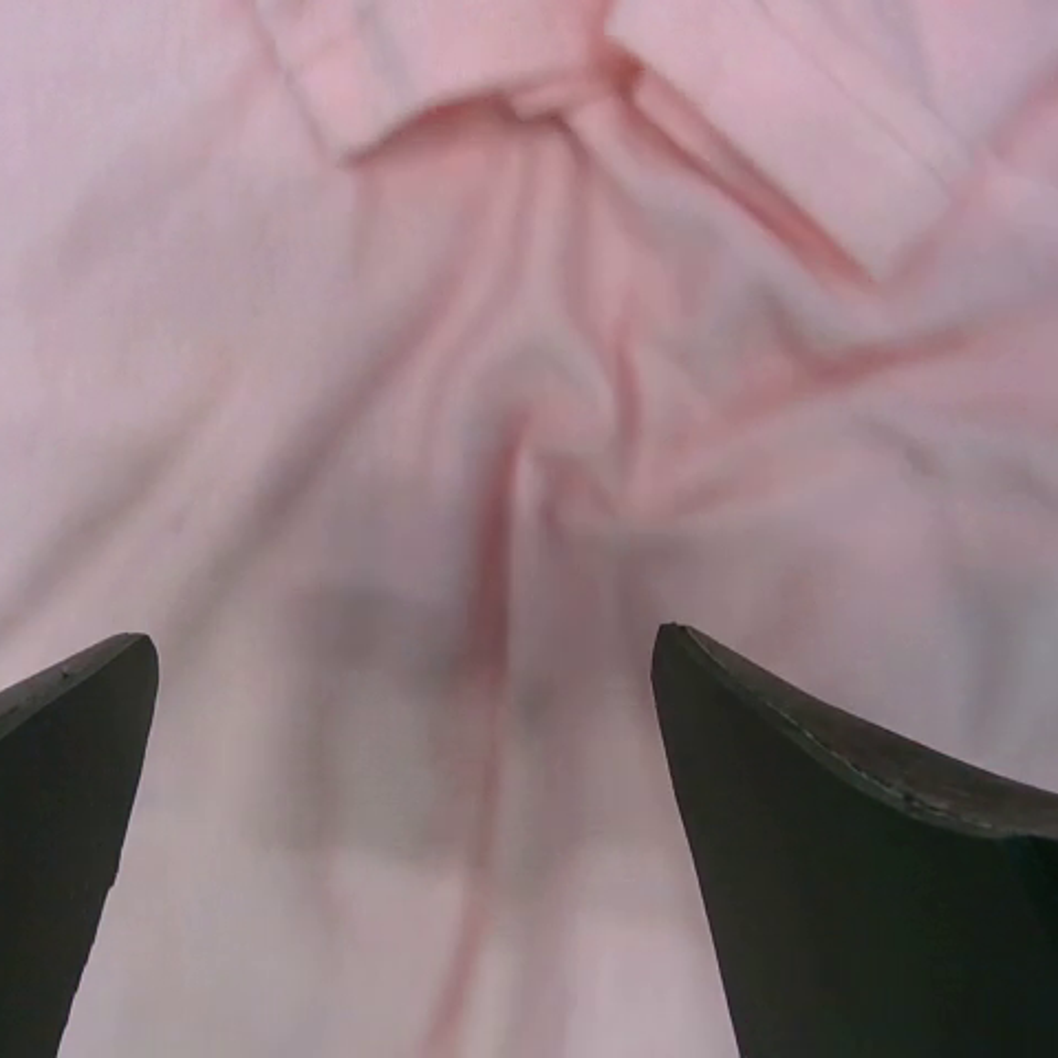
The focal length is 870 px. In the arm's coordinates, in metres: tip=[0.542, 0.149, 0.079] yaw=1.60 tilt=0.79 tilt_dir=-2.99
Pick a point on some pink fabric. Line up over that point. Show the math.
Pink fabric: pixel (391, 353)
Where the gripper would land: (431, 607)
Gap right in the image ≈ -0.006 m
Gap up in the image ≈ 0.053 m
Image right, in the arm's axes = (cos(yaw), sin(yaw)) = (cos(1.60), sin(1.60)) = (-0.029, 1.000)
Image up, in the arm's axes = (-sin(yaw), cos(yaw)) = (-1.000, -0.029)
Move = gap right × image right + gap up × image up = -0.006 × (-0.029, 1.000) + 0.053 × (-1.000, -0.029) = (-0.053, -0.008) m
Goal = tip + move = (0.542, 0.149) + (-0.053, -0.008) = (0.489, 0.141) m
Distance to move = √((-0.053)² + (-0.008)²) = 0.054 m
Lined up before moving (within 0.02 m)? 0.054 ≥ 0.02, so no
